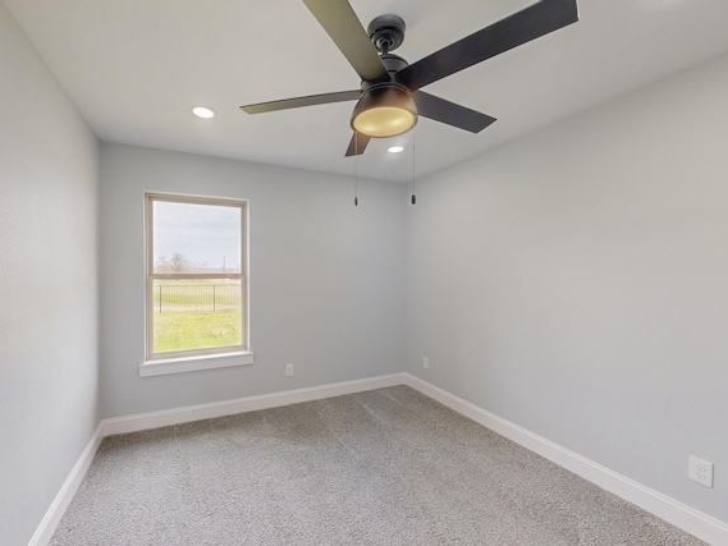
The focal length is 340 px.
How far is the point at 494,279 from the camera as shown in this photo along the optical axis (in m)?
2.99

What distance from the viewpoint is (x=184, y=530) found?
1.84m

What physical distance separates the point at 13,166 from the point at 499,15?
222cm

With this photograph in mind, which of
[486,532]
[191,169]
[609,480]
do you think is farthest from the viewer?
[191,169]

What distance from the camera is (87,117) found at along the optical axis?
2390mm

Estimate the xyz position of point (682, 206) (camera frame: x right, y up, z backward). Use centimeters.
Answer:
(174, 36, -185)

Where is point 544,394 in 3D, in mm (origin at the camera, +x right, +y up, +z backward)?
(1362, -919, -2562)

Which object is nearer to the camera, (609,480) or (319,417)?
(609,480)

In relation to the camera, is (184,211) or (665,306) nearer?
(665,306)

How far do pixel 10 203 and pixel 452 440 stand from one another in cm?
310

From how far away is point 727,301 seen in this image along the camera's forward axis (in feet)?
5.54

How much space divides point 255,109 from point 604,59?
179 cm

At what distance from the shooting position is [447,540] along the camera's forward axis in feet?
5.81

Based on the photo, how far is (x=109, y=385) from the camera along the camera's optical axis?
9.44 feet

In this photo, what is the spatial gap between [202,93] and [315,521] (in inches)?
102

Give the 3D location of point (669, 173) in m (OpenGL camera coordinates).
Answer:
(1.71, 0.56, -1.89)

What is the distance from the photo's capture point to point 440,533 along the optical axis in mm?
1814

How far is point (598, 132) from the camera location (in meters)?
2.22

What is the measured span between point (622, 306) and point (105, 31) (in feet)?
10.3

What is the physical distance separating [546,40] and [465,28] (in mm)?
409

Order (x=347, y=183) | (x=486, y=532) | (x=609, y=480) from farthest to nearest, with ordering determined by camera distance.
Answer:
(x=347, y=183) > (x=609, y=480) > (x=486, y=532)

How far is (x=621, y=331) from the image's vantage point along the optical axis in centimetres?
211
